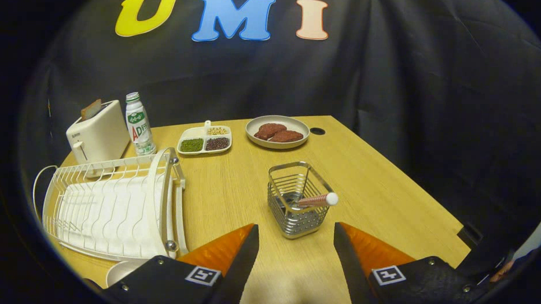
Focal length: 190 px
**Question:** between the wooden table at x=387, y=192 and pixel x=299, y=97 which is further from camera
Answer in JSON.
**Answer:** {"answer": "pixel x=299, y=97"}

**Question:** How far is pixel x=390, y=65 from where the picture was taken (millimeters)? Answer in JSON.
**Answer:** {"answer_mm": 711}

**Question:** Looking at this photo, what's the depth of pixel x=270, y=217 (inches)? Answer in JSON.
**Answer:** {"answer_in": 12.5}

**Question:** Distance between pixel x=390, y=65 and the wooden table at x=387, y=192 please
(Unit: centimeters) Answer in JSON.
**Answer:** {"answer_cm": 77.2}

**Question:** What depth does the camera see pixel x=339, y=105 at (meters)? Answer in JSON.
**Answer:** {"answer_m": 0.955}

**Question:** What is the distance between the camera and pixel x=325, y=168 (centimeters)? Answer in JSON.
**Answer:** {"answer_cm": 46.5}

